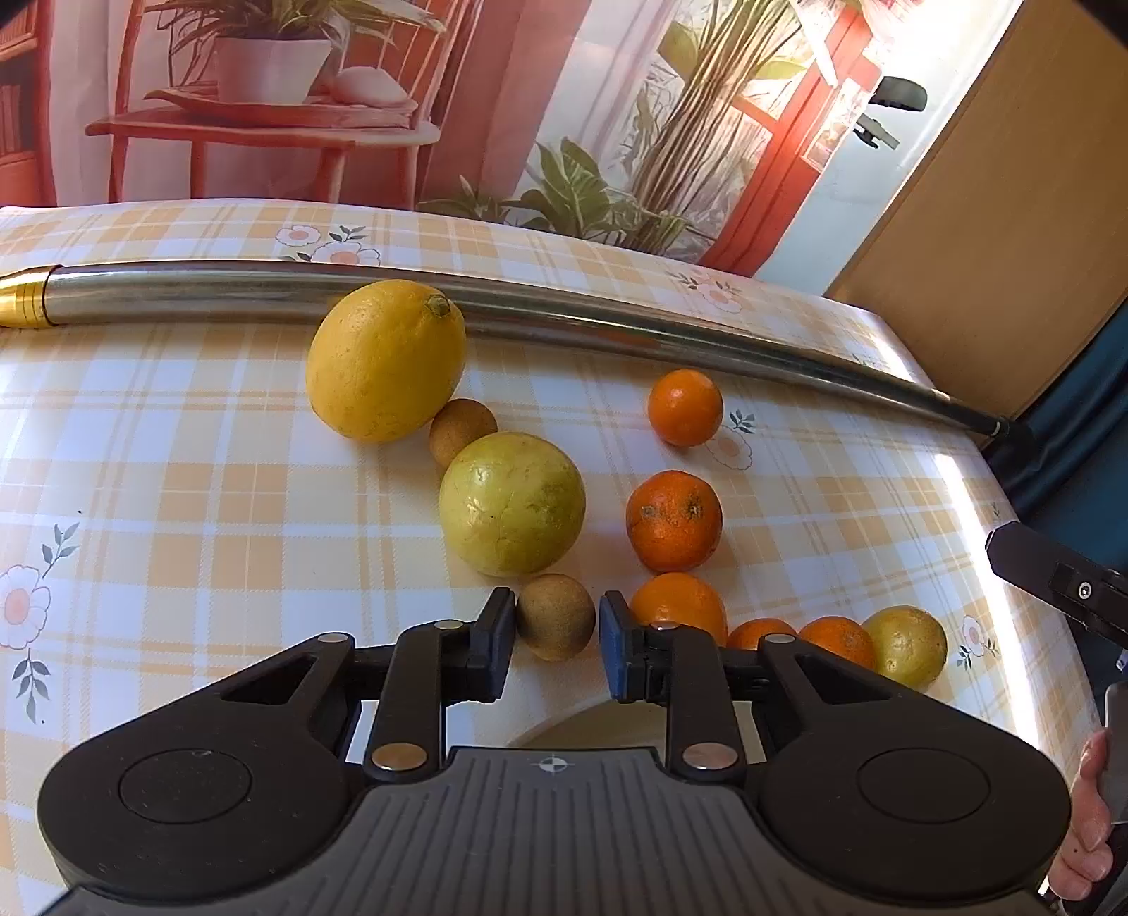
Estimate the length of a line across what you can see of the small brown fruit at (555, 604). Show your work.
Actual span ≈ 2.5 cm
Opposite edges: (555, 573), (555, 660)
Span in pixels = 660 - 573 = 87 px
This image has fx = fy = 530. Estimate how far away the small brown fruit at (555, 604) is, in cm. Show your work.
Distance = focal length × actual span / span in pixels = 530 × 2.5 / 87 = 15.2 cm
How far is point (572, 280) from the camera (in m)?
0.32
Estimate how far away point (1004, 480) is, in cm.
53.9
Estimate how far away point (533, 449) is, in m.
0.16
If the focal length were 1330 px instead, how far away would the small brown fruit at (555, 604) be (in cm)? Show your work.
Distance = focal length × actual span / span in pixels = 1330 × 2.5 / 87 = 38.2 cm
